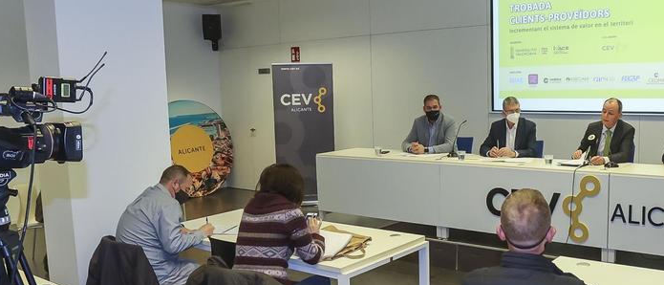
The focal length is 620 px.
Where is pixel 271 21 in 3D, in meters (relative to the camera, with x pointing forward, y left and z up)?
(9.26, 0.83, 1.74)

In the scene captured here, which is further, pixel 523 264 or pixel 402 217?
pixel 402 217

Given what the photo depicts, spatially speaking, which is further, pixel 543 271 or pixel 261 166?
pixel 261 166

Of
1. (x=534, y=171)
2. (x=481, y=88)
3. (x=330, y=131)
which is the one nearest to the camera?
(x=534, y=171)

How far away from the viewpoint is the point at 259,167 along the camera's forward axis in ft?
31.5

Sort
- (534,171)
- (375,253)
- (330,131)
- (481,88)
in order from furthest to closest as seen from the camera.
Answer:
(330,131) → (481,88) → (534,171) → (375,253)

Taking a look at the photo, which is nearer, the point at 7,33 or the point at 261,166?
the point at 7,33

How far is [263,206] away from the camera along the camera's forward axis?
119 inches

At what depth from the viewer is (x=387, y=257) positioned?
10.5ft

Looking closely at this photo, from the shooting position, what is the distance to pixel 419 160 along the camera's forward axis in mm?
5314

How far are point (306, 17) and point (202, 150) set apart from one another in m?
2.40

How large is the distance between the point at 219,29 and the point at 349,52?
2563 mm

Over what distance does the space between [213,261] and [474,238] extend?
115 inches

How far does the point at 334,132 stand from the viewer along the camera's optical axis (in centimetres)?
852

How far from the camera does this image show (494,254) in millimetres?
4760

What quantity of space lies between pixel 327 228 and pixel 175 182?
0.89 metres

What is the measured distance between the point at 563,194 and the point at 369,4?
434 centimetres

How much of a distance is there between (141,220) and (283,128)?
481 centimetres

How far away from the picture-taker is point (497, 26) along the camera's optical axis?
264 inches

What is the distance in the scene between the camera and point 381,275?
16.2 ft

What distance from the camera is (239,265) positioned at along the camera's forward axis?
122 inches

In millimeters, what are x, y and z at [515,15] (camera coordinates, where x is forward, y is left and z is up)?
(6580, -2001, 1379)

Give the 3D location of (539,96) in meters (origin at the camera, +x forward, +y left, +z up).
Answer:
(6.50, -2.26, 0.51)
